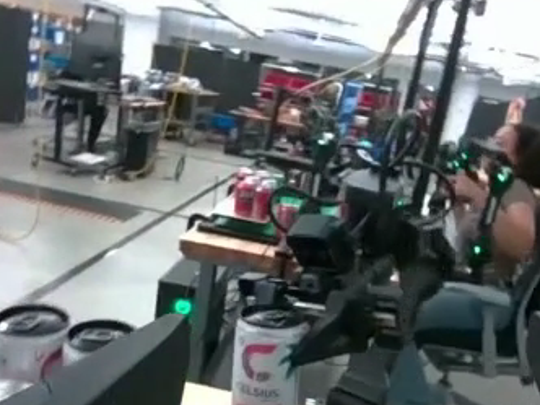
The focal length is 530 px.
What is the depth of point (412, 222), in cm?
57.9
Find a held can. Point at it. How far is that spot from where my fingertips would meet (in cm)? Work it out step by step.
Where the fingertips would meet: at (364, 338), depth ≈ 11.0 cm
Held can: at (264, 399), depth ≈ 43.6 cm
Ahead = object depth − fingertip depth = 43.6 − 11.0 = 32.6 cm
Right of the fingertips ≈ -5.3 cm
Down from the fingertips ≈ 10.7 cm
Distance = √(ahead² + right² + down²) = √(32.6² + (-5.3)² + 10.7²) = 34.7 cm
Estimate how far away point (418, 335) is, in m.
2.078
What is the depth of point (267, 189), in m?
2.009
